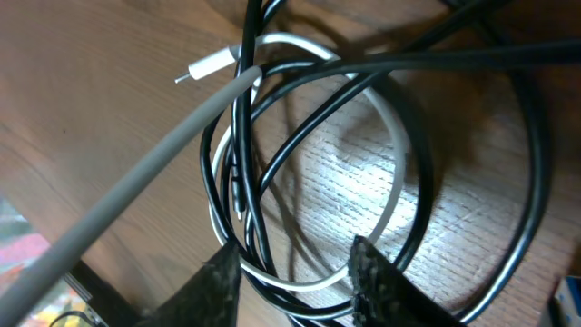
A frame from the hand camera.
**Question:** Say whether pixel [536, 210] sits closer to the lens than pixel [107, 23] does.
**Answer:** yes

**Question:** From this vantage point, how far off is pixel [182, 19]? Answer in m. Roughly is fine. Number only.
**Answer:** 0.13

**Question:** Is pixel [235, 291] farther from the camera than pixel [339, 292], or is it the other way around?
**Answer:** pixel [339, 292]

